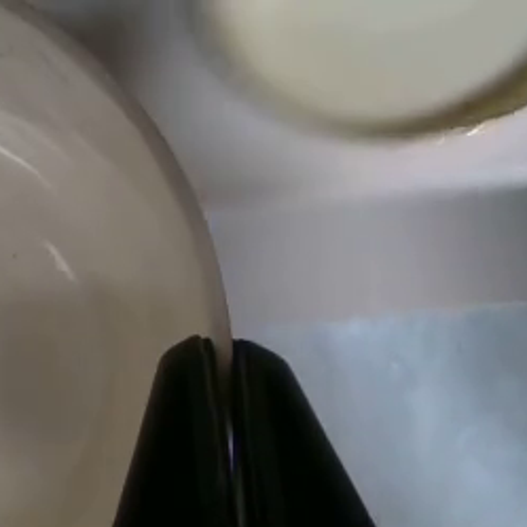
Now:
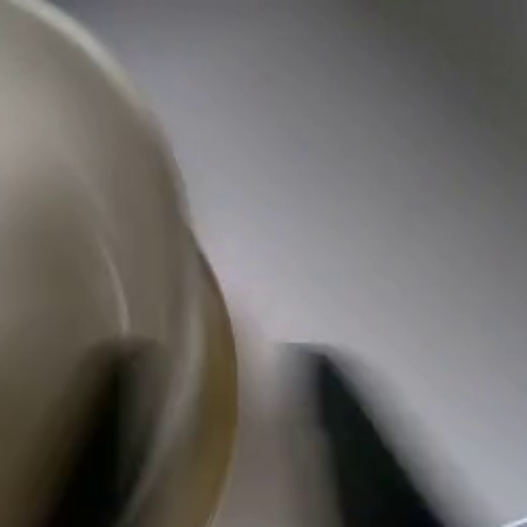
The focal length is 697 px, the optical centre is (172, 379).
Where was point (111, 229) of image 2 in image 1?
out of view
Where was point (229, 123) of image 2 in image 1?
out of view
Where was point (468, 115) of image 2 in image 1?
out of view
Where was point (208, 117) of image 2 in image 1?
out of view
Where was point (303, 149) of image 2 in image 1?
out of view
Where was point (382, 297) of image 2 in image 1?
out of view
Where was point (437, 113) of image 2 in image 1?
out of view
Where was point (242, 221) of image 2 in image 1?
out of view
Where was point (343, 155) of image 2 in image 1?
out of view
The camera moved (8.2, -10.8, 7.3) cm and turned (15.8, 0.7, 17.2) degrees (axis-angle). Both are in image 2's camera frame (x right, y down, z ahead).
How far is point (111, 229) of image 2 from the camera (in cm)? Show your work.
Same point in image 1: out of view, so can't triangulate
Depth ≈ 14.5 cm
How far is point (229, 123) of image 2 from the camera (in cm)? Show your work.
Same point in image 1: out of view, so can't triangulate
Depth ≈ 21.7 cm
